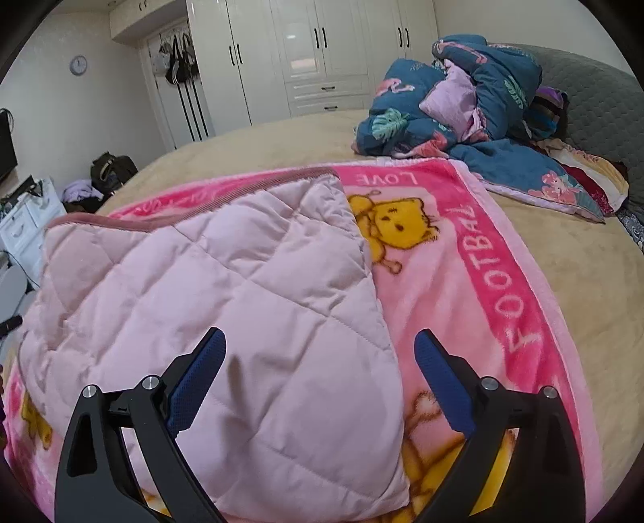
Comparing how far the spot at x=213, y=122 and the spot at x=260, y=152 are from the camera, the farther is the spot at x=213, y=122.
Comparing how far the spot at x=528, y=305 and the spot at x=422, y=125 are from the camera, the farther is the spot at x=422, y=125.
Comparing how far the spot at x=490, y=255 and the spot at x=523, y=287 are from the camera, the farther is the spot at x=490, y=255.
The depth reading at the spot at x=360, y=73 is 71.6 in.
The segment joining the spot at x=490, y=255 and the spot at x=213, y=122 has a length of 103.4 in.
